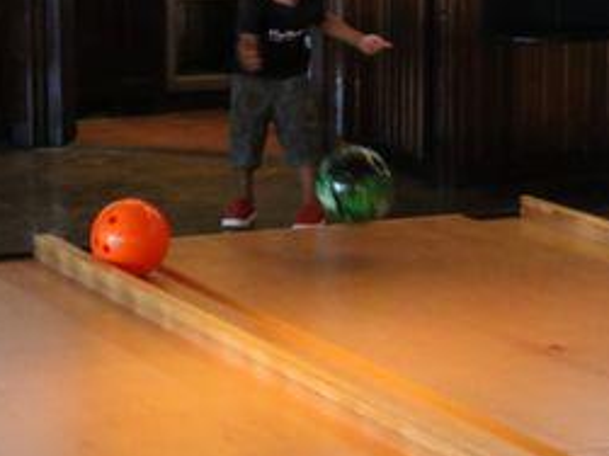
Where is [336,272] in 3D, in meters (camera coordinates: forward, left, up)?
(5.78, -0.07, -0.11)

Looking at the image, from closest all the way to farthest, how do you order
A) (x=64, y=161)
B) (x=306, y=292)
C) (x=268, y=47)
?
(x=306, y=292) → (x=268, y=47) → (x=64, y=161)

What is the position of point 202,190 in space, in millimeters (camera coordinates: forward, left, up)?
(8996, 370, 137)

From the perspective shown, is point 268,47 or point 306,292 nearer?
point 306,292

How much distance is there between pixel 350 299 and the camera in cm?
548

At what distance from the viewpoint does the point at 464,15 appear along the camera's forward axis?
8995 millimetres

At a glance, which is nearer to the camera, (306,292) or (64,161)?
(306,292)

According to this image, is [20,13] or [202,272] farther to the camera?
[20,13]

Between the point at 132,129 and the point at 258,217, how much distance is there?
7.49 feet

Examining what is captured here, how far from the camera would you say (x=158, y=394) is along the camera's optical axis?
4665mm

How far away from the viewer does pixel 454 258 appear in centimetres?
597

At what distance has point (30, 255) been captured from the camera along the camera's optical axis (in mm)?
6212

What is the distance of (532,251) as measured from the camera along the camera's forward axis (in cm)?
607

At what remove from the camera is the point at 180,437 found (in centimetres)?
434

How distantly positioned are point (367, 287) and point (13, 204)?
10.9ft

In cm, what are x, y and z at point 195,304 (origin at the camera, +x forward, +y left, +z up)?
(539, 24, -17)

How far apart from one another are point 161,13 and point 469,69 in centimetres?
245

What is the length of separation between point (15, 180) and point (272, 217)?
1.28 metres

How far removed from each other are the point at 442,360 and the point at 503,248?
1238mm

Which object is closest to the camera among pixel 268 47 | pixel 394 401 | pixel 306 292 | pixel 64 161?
pixel 394 401

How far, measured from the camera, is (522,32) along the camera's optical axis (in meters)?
9.09

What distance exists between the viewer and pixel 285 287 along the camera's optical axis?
18.4 ft

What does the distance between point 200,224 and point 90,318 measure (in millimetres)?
2970
